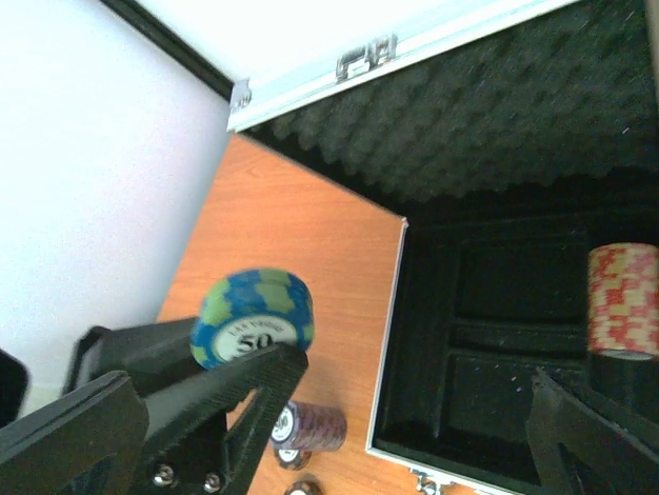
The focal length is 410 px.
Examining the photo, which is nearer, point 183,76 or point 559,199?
point 559,199

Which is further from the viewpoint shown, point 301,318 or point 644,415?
point 644,415

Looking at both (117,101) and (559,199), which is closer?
(559,199)

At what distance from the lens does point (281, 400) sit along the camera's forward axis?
0.495ft

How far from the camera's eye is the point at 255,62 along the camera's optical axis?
739 mm

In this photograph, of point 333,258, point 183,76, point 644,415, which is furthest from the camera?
point 183,76

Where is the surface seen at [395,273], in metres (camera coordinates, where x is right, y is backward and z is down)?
(0.060, -0.378, 0.024)

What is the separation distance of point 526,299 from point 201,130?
26.60 inches

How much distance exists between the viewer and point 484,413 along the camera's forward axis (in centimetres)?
30.9

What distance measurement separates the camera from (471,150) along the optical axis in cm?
27.1

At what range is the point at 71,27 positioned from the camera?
0.626 metres

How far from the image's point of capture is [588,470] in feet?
0.244

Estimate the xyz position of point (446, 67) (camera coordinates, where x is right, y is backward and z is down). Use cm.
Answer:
(5.5, -19.3, -8.5)

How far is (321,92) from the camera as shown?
19.9cm

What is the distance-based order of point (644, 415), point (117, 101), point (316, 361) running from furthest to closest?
point (117, 101)
point (316, 361)
point (644, 415)

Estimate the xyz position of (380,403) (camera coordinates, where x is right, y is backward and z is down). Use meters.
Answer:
(0.042, -0.337, 0.128)

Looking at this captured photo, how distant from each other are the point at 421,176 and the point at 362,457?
0.815 ft

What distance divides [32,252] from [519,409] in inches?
25.73

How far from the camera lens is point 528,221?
0.315 meters

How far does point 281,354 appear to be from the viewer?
5.45 inches

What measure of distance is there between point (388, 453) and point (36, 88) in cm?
67.3

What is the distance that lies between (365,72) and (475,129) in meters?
0.098

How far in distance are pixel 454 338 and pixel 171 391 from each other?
0.842ft
